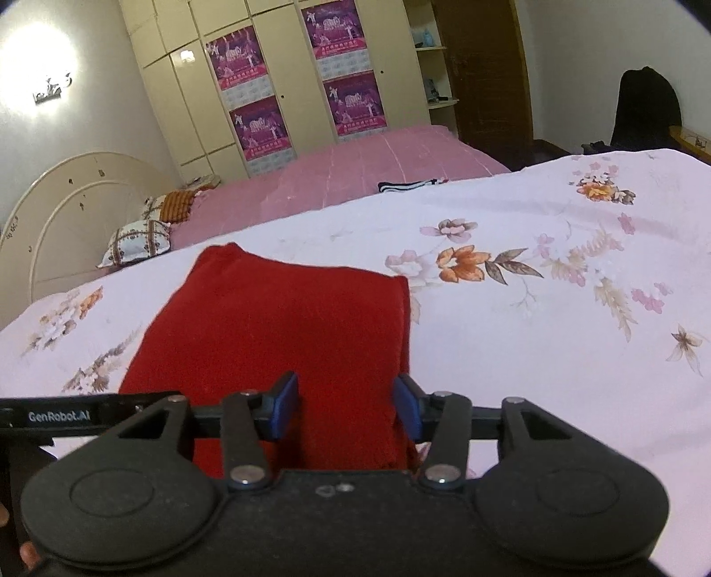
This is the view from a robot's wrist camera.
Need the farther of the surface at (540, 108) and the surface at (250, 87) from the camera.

the surface at (540, 108)

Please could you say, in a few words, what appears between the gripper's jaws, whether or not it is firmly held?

A folded red cloth

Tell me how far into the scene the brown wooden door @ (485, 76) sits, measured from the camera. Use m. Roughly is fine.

approximately 2.3 m

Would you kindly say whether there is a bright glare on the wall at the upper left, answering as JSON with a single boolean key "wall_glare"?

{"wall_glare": true}

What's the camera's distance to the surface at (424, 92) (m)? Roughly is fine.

approximately 2.1 m

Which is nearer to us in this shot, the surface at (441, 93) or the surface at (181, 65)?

the surface at (181, 65)

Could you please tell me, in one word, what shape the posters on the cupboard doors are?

Rectangular

